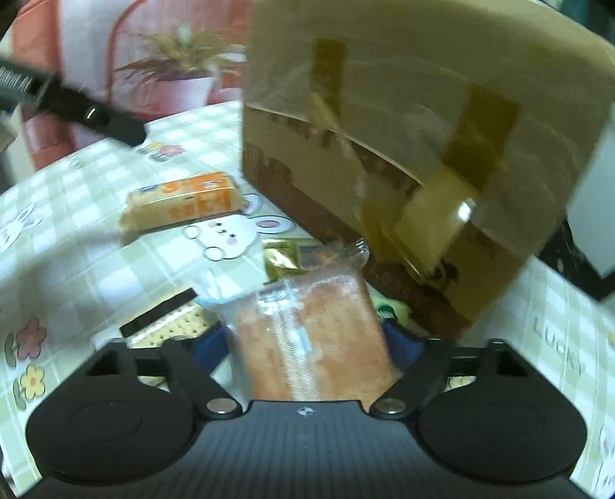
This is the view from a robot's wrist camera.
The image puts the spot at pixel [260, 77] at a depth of 22.2 cm.
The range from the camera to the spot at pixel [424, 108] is 13.3 cm.
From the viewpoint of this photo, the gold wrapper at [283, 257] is 23.8 cm away.
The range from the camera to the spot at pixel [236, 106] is 54.0 cm.
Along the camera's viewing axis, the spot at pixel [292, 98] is 20.4 cm out.
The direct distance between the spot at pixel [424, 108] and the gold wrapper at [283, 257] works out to 15.7 cm.
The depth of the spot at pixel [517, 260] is 12.7 cm.
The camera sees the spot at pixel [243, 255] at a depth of 24.0 cm.
